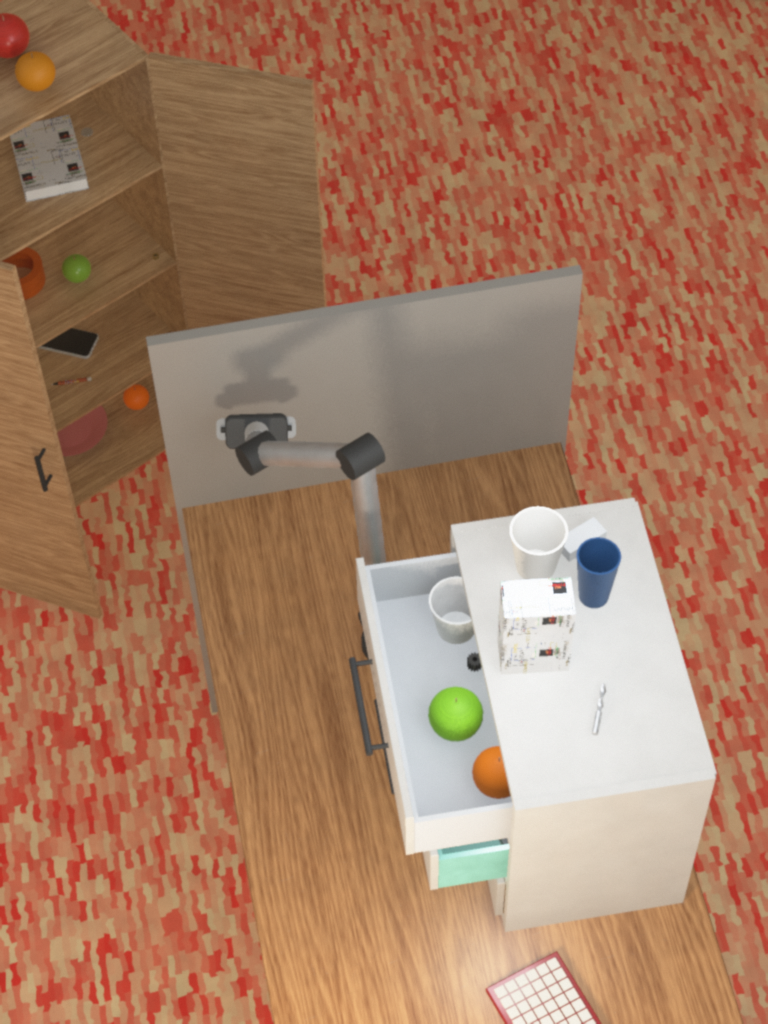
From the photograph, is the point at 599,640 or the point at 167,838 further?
the point at 167,838

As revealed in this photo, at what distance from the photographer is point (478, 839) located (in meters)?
2.995

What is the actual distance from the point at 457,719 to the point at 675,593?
1.563 meters

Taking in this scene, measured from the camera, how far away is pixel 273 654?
353.4 cm

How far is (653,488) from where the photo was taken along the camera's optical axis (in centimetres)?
466.1

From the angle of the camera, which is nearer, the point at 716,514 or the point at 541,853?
the point at 541,853

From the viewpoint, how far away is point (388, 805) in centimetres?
336.8

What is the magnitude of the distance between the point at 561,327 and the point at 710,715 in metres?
1.182

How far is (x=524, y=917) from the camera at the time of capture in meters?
3.203

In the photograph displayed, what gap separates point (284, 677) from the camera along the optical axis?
11.509 feet

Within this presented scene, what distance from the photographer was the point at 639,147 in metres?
5.269

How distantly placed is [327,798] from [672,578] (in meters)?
1.401

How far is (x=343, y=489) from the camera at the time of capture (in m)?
3.730

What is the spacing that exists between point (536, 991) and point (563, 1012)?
53 mm

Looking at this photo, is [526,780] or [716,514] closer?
[526,780]

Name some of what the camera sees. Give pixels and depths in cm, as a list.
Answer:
- cup (537, 542): 310.8 cm

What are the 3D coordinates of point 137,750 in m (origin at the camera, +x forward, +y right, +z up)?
(4.300, -0.522, -0.505)

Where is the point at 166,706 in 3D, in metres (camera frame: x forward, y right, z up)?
(4.359, -0.467, -0.418)
